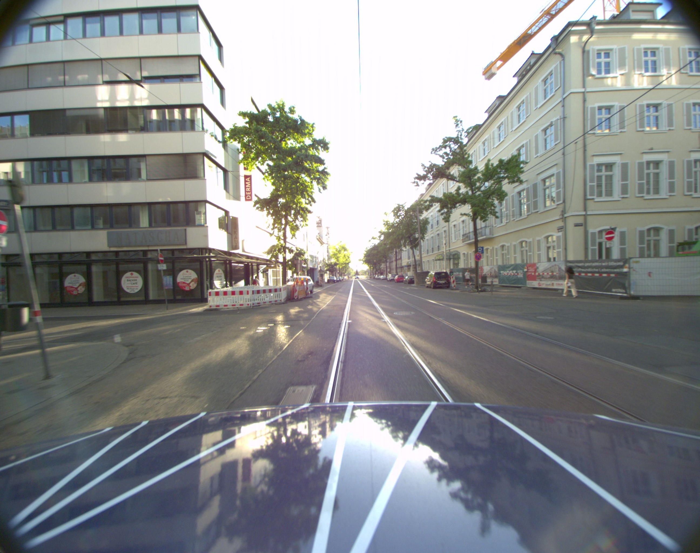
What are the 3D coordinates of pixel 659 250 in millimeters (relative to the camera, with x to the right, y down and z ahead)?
(19209, -1804, 15325)

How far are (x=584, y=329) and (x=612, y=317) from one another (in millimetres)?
2490

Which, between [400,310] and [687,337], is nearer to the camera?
[687,337]

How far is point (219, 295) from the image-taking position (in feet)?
43.5

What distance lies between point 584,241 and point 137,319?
82.6 ft

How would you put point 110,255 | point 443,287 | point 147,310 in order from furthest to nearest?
1. point 443,287
2. point 110,255
3. point 147,310

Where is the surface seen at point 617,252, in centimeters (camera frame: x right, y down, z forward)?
(1648, -165, 1521)

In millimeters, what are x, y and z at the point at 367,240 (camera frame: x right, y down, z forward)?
(4798, -11300, 71036)

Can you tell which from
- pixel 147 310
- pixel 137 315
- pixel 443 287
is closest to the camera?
pixel 137 315

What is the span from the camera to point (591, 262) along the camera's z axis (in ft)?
44.0

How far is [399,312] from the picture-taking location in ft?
35.5

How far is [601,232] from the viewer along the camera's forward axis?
1540 centimetres

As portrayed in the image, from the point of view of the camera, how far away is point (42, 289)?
16624mm

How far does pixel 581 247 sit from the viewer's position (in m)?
15.2

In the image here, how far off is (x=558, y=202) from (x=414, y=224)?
2238cm

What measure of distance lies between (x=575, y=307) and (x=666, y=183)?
1278cm

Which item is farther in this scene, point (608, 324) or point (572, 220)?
point (572, 220)

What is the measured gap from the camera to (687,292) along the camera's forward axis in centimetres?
1097

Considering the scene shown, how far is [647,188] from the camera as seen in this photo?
15.3 m

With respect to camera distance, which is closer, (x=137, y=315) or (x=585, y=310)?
(x=585, y=310)

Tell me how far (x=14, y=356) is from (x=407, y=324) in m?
10.7

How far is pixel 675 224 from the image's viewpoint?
1506cm

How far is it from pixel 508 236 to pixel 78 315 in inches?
1223
